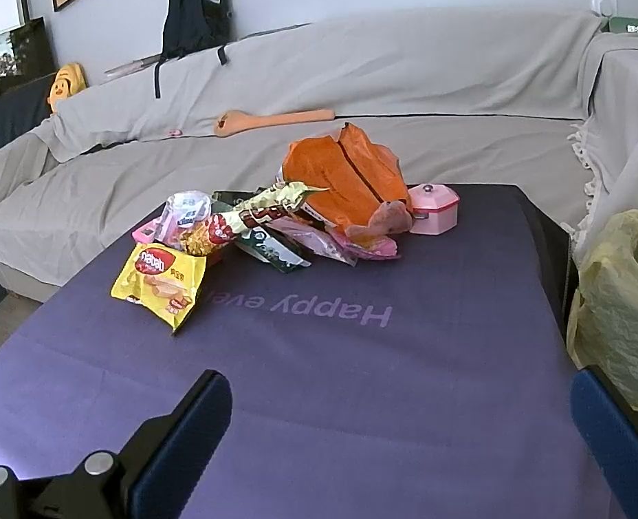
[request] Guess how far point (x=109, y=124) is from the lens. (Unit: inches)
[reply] 62.9in
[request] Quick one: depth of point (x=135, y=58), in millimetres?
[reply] 1656mm
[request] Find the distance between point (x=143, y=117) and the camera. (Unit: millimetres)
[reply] 1493mm
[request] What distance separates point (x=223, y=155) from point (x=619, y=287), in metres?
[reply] 0.940m
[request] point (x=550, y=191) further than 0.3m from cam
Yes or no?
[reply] yes
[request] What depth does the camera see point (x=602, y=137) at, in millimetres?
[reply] 656mm
